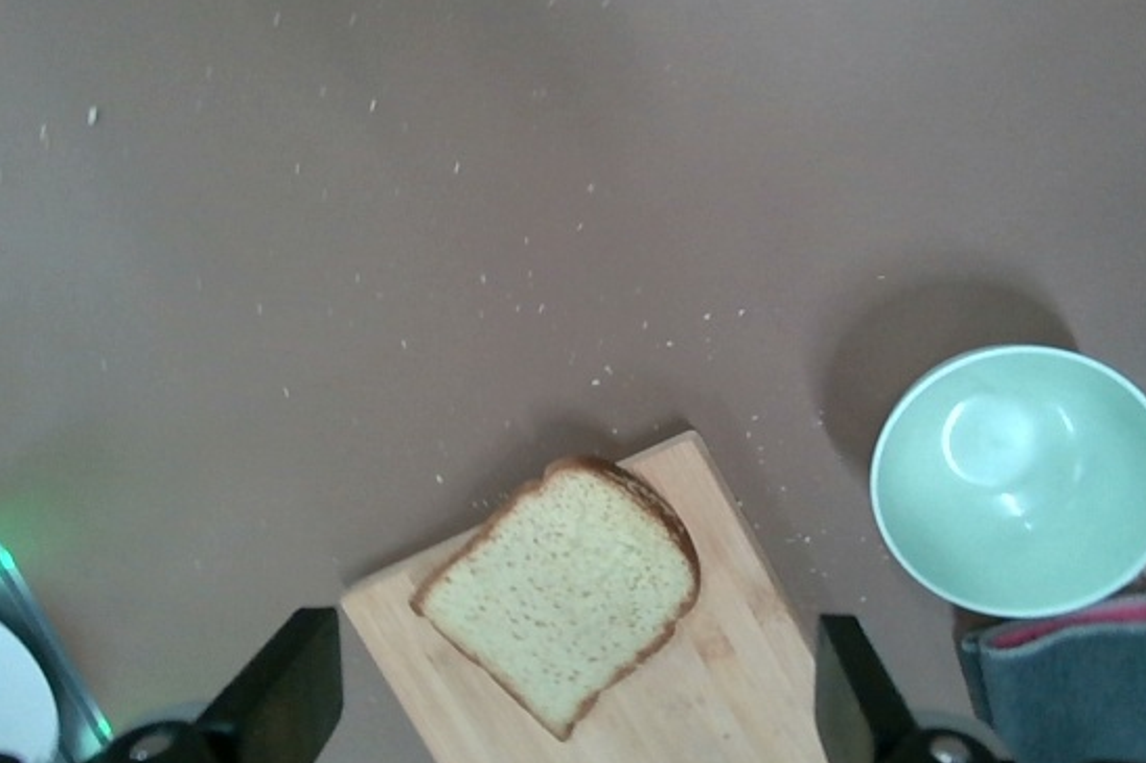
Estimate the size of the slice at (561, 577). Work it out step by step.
Physical span ≈ 10.6 cm
Edges: (498, 513), (643, 661)
Span in pixels = √((643 − 498)² + (661 − 513)²) = 207 px
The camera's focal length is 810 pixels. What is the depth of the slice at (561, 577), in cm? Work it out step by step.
Depth = focal length × physical span / span in pixels = 810 × 10.6 / 207 = 41.5 cm
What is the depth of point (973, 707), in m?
0.417
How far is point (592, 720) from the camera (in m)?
0.451
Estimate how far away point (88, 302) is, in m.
0.481
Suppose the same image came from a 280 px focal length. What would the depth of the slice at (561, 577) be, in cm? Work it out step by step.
Depth = focal length × physical span / span in pixels = 280 × 10.6 / 207 = 14.3 cm
